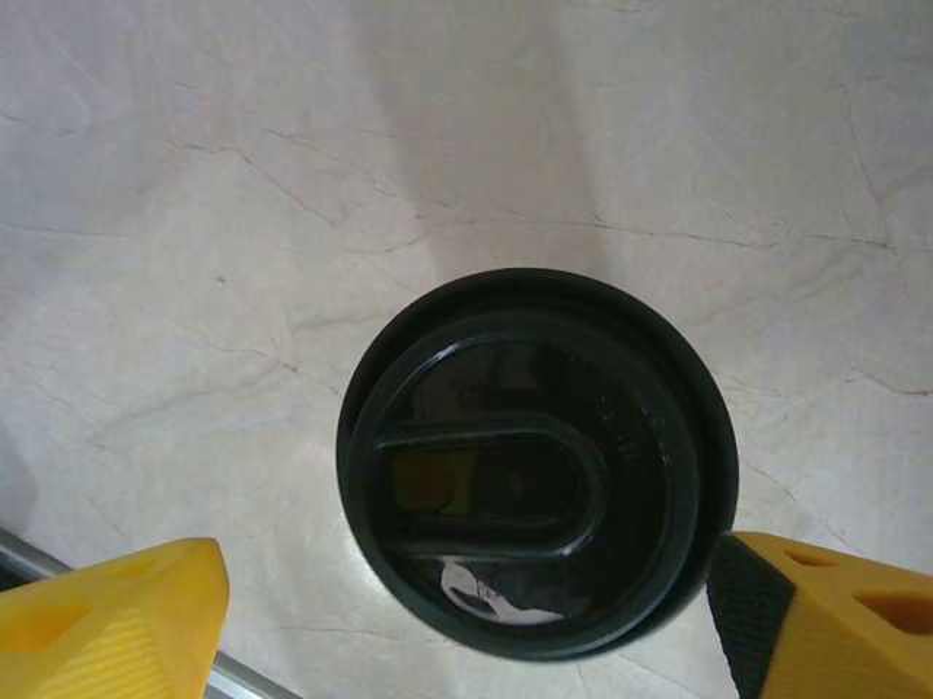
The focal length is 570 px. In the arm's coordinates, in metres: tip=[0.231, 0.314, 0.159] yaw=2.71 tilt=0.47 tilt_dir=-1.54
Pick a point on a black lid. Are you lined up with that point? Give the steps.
Black lid: at (532, 503)
Spot straight below the gripper: (496, 515)
Gap right in the image ≈ 0.007 m
Gap up in the image ≈ 0.003 m
Image right, in the arm's axes = (cos(yaw), sin(yaw)) = (cos(2.71), sin(2.71)) = (-0.908, 0.418)
Image up, in the arm's axes = (-sin(yaw), cos(yaw)) = (-0.418, -0.908)
Move = gap right × image right + gap up × image up = 0.007 × (-0.908, 0.418) + 0.003 × (-0.418, -0.908) = (-0.008, 0.000) m
Goal = tip + move = (0.231, 0.314) + (-0.008, 0.000) = (0.223, 0.314) m
Distance to move = √((-0.008)² + 0.000²) = 0.008 m
Lined up (within 0.02 m)? 0.008 < 0.02, so yes
